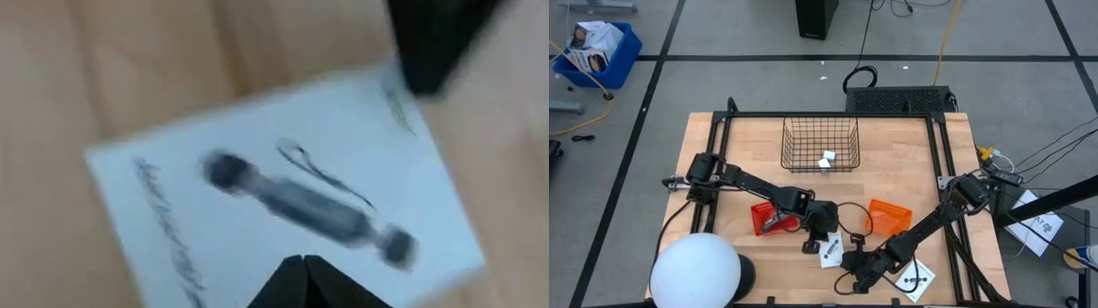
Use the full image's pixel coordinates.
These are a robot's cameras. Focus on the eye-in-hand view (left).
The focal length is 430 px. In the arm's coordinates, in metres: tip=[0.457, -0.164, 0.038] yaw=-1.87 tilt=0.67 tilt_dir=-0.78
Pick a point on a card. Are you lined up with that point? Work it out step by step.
Card: pixel (283, 218)
Spot straight below the gripper: (257, 275)
Error right in the picture ≈ 0.009 m
Error up in the picture ≈ 0.019 m
Picture right, in the arm's axes = (cos(yaw), sin(yaw)) = (cos(-1.87), sin(-1.87)) = (-0.295, -0.956)
Picture up, in the arm's axes = (-sin(yaw), cos(yaw)) = (0.956, -0.295)
Move = error right × picture right + error up × picture up = 0.009 × (-0.295, -0.956) + 0.019 × (0.956, -0.295) = (0.016, -0.014) m
Goal = tip + move = (0.457, -0.164) + (0.016, -0.014) = (0.473, -0.178) m
Length of the move = √(0.016² + (-0.014)²) = 0.021 m
Lined up (within 0.02 m)? 0.021 ≥ 0.02, so no
